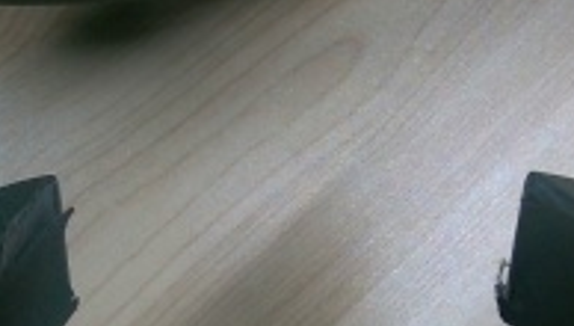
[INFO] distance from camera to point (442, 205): 151 millimetres
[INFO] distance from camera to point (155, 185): 142 millimetres
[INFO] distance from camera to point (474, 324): 148 millimetres
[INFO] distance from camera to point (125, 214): 140 millimetres
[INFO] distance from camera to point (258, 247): 144 millimetres
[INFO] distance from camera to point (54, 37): 144 millimetres
